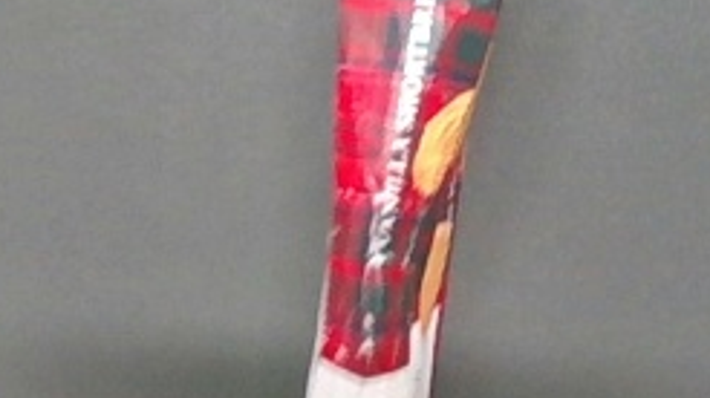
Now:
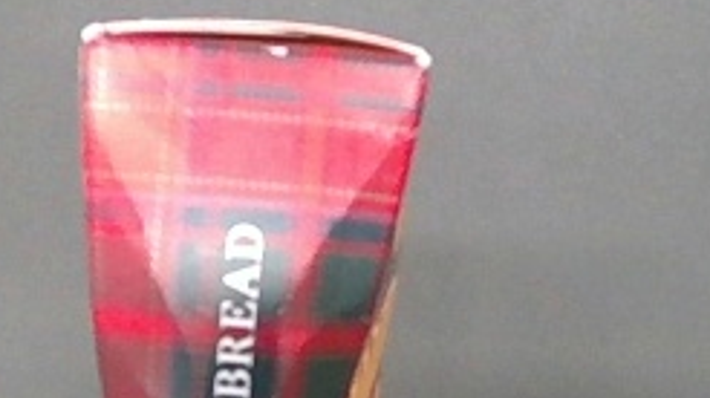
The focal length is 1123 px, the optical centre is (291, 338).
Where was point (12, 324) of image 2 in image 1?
out of view
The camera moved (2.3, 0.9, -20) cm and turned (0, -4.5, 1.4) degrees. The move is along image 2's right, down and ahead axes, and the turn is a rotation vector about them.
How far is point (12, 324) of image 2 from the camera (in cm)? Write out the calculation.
Same point in image 1: out of view, so can't triangulate
Depth ≈ 58.7 cm
